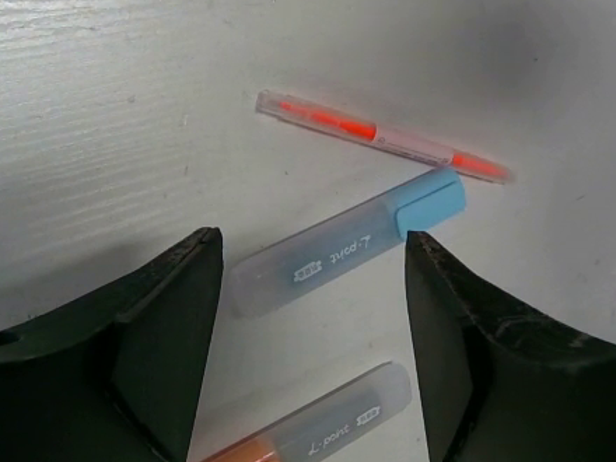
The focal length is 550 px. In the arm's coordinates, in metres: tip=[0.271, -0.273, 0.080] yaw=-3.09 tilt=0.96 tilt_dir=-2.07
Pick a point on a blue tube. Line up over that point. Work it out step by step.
Blue tube: pixel (349, 245)
Going straight down, the gripper lands at: (209, 209)
Error right in the picture ≈ 0.054 m
Error up in the picture ≈ -0.019 m
Picture right, in the arm's axes = (cos(yaw), sin(yaw)) = (cos(-3.09), sin(-3.09)) = (-0.999, -0.052)
Picture up, in the arm's axes = (-sin(yaw), cos(yaw)) = (0.052, -0.999)
Move = error right × picture right + error up × picture up = 0.054 × (-0.999, -0.052) + (-0.019) × (0.052, -0.999) = (-0.055, 0.016) m
New position = tip + move = (0.271, -0.273) + (-0.055, 0.016) = (0.216, -0.257) m
Length of the move = √((-0.055)² + 0.016²) = 0.057 m
Lined up already (within 0.02 m)? 0.057 ≥ 0.02, so no
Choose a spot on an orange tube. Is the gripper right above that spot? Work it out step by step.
Orange tube: pixel (287, 455)
Going straight down, the gripper lands at: (209, 209)
Error right in the picture ≈ 0.027 m
Error up in the picture ≈ -0.104 m
Picture right, in the arm's axes = (cos(yaw), sin(yaw)) = (cos(-3.09), sin(-3.09)) = (-0.999, -0.052)
Picture up, in the arm's axes = (-sin(yaw), cos(yaw)) = (0.052, -0.999)
Move = error right × picture right + error up × picture up = 0.027 × (-0.999, -0.052) + (-0.104) × (0.052, -0.999) = (-0.032, 0.102) m
New position = tip + move = (0.271, -0.273) + (-0.032, 0.102) = (0.239, -0.171) m
Length of the move = √((-0.032)² + 0.102²) = 0.107 m
Lined up (within 0.02 m)? 0.107 ≥ 0.02, so no
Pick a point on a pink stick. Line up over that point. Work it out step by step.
Pink stick: pixel (377, 133)
Going straight down, the gripper lands at: (209, 209)
Error right in the picture ≈ 0.075 m
Error up in the picture ≈ 0.026 m
Picture right, in the arm's axes = (cos(yaw), sin(yaw)) = (cos(-3.09), sin(-3.09)) = (-0.999, -0.052)
Picture up, in the arm's axes = (-sin(yaw), cos(yaw)) = (0.052, -0.999)
Move = error right × picture right + error up × picture up = 0.075 × (-0.999, -0.052) + 0.026 × (0.052, -0.999) = (-0.074, -0.030) m
New position = tip + move = (0.271, -0.273) + (-0.074, -0.030) = (0.197, -0.303) m
Length of the move = √((-0.074)² + (-0.030)²) = 0.080 m
Lined up already (within 0.02 m)? 0.080 ≥ 0.02, so no
